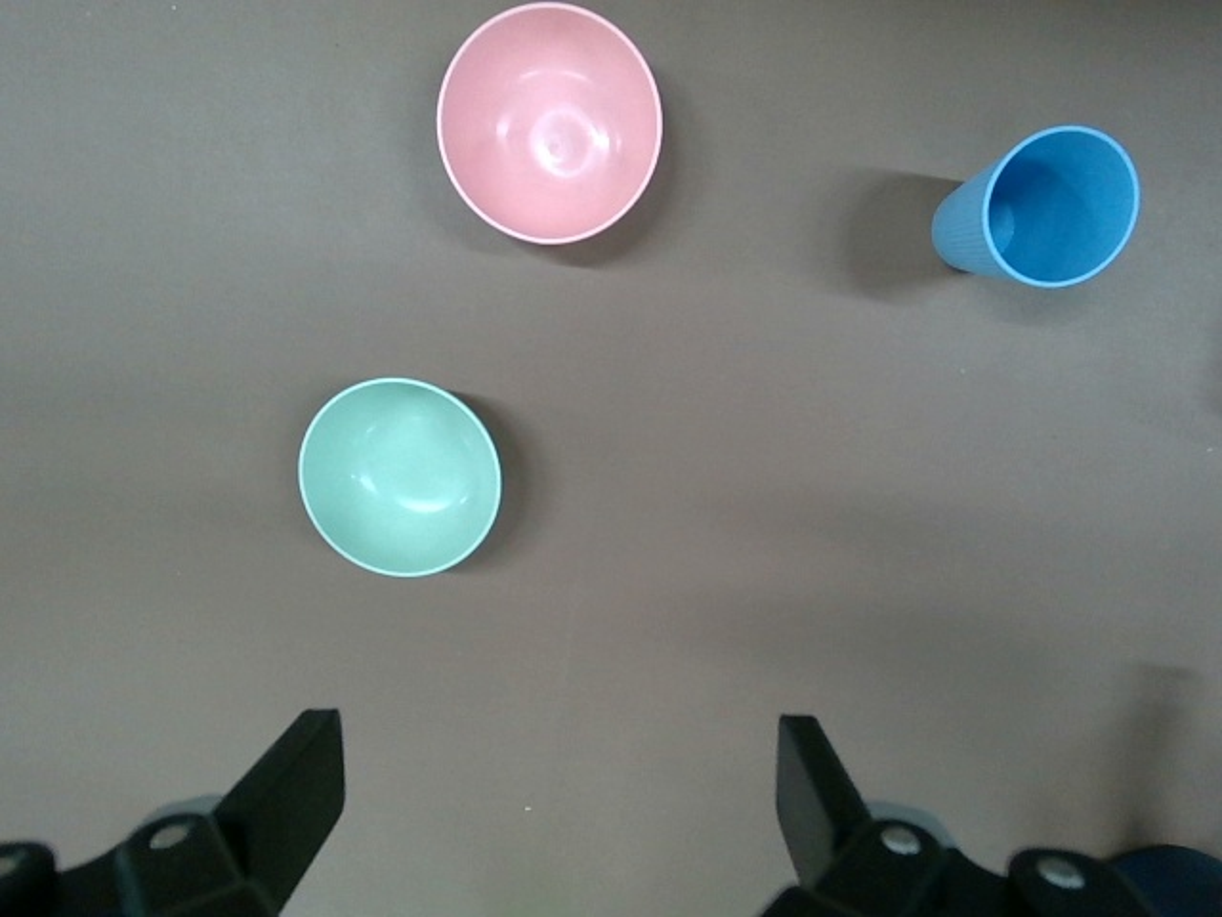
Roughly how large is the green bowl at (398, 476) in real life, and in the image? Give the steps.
Physical size ≈ 13.4 cm
Edges: (298, 477), (501, 477)
Apparent size = 501 - 298 = 203 px
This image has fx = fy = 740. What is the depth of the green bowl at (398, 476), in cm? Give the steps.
Distance = focal length · physical size / apparent size = 740 · 13.4 / 203 = 48.8 cm
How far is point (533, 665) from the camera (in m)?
0.569
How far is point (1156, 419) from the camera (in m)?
0.517
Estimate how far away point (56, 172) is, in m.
0.502
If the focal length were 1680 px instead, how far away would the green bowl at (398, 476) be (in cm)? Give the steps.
Distance = focal length · physical size / apparent size = 1680 · 13.4 / 203 = 110.9 cm
